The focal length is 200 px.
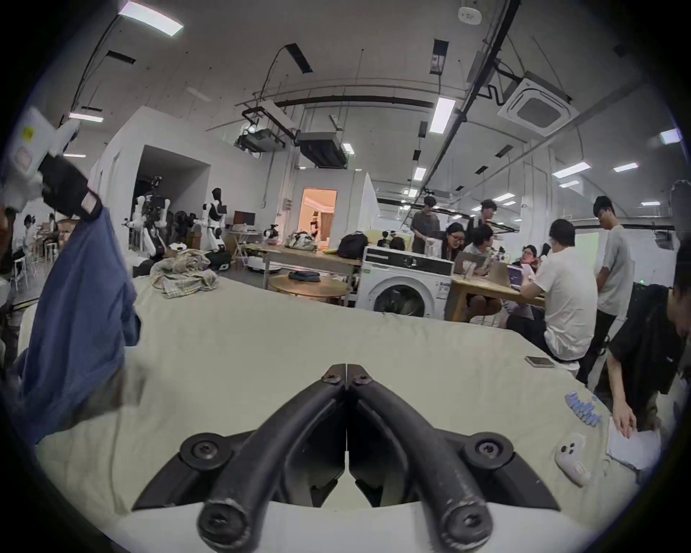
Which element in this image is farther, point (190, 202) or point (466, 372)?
point (190, 202)

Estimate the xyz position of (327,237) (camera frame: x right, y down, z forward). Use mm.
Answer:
(-608, -1328, 6740)

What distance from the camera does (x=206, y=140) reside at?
3.320 m

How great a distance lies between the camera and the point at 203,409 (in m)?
0.239

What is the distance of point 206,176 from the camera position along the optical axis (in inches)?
147.96

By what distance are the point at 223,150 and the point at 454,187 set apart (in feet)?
27.883

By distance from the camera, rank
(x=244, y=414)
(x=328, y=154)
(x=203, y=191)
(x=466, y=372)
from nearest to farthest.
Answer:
(x=244, y=414) < (x=466, y=372) < (x=203, y=191) < (x=328, y=154)

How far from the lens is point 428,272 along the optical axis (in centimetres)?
121.1

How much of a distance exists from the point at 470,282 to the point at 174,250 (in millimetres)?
3551

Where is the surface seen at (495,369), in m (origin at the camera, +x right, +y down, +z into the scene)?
(0.458, 0.284, 0.471)

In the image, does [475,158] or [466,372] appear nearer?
[466,372]

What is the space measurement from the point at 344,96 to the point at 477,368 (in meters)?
4.408

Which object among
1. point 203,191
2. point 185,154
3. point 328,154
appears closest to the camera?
point 185,154

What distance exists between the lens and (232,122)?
4.366 meters

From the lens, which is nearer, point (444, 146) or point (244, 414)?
point (244, 414)

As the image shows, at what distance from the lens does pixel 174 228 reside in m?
3.476

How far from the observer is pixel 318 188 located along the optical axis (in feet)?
19.998

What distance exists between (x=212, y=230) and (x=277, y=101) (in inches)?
146.25

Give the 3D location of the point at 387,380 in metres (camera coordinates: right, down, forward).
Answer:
(0.097, 0.237, 0.425)

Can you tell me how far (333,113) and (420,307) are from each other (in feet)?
22.377

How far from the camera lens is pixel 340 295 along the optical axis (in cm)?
161.2

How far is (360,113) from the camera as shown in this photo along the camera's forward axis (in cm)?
512.5

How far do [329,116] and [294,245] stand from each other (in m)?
6.233
